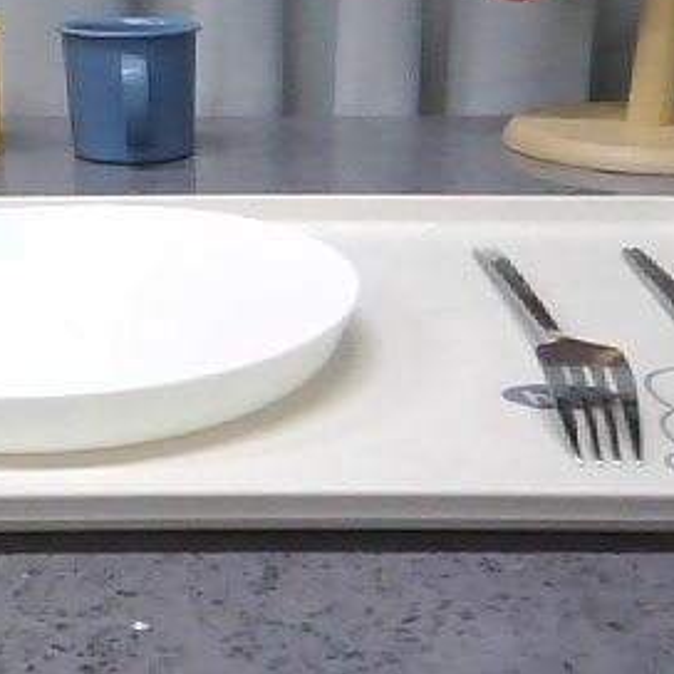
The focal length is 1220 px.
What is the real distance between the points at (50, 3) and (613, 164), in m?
0.356
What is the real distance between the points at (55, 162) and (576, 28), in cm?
33.6
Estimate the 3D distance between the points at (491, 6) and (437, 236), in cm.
32.7
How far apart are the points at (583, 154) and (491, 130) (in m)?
0.161
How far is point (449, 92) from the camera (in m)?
0.798
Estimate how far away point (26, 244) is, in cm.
45.0
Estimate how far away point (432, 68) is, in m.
0.822
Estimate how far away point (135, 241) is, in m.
0.454
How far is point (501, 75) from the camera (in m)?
0.767
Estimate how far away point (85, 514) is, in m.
0.263
